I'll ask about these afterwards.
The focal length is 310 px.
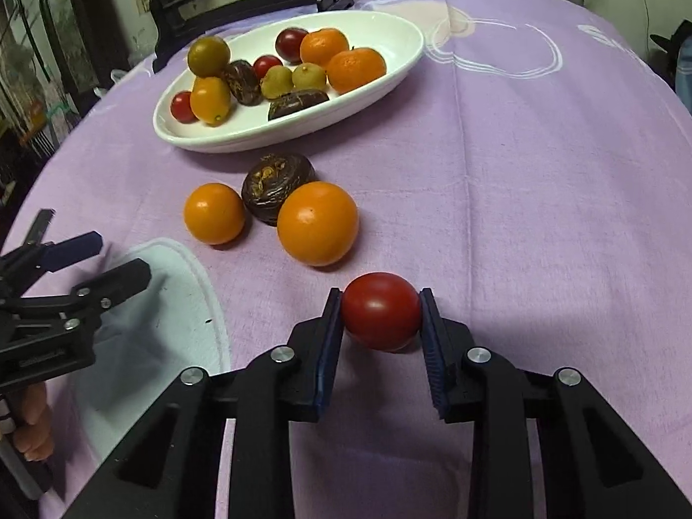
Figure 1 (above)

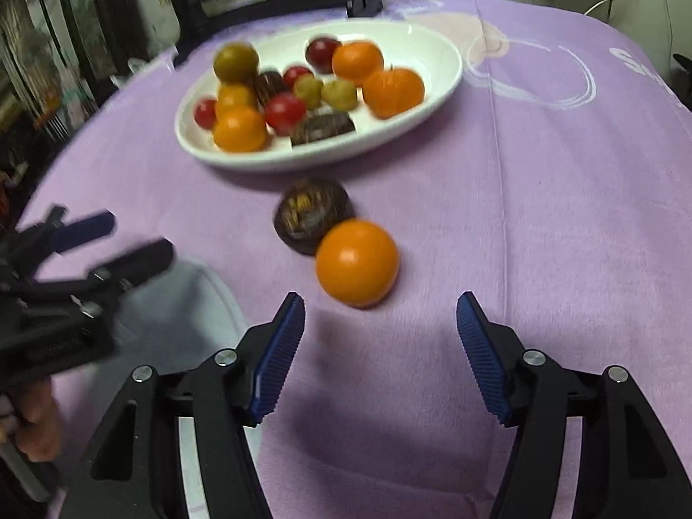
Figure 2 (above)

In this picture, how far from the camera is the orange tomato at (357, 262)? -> 12.5 cm
